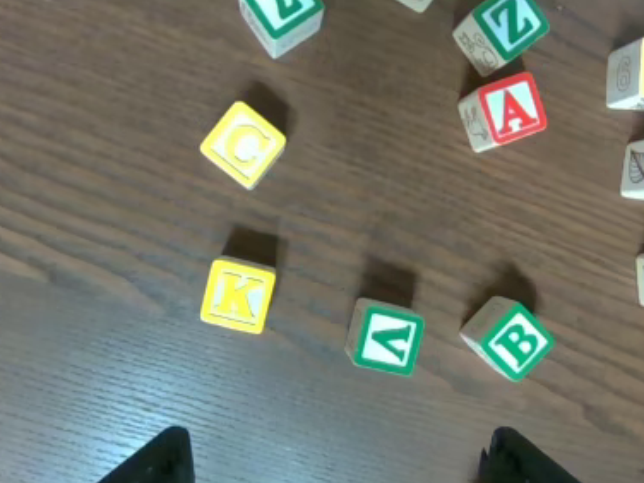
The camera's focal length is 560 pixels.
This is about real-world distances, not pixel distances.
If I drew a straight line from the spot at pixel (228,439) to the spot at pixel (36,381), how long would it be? 4.1 inches
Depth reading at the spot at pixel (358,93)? 11.6 inches
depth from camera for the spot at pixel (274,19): 10.3 inches
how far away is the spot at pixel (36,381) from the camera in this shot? 11.3 inches
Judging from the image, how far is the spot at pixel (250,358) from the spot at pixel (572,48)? 9.6 inches
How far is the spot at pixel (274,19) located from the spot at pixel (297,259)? 4.6 inches
